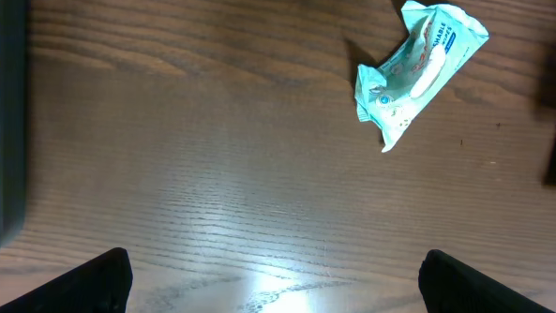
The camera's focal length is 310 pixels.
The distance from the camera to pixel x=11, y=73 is 24.1 cm.
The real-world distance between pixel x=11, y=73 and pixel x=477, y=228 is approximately 43.6 cm.
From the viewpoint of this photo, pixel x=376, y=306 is 30.0 cm away.
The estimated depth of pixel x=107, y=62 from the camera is 26.0 cm.
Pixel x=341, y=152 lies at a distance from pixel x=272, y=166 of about 6.5 cm.
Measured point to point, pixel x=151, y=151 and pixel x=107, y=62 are 8.5 cm apart.
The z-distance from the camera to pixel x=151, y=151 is 27.1 cm.
